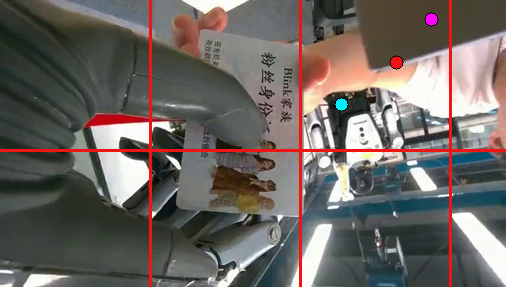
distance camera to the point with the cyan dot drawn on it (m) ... 1.98
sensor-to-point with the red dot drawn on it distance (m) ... 0.18
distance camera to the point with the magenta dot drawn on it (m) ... 0.17
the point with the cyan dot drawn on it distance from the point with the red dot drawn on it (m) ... 1.91
